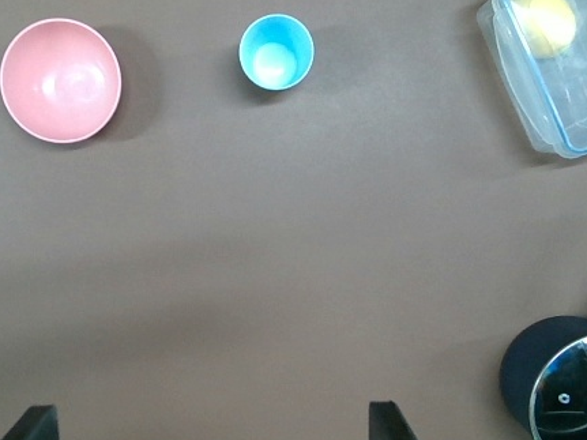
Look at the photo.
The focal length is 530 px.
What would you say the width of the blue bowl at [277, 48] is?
About 8.1 centimetres across.
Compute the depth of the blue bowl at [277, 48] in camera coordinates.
The camera is 60.4 centimetres from the blue bowl at [277, 48].
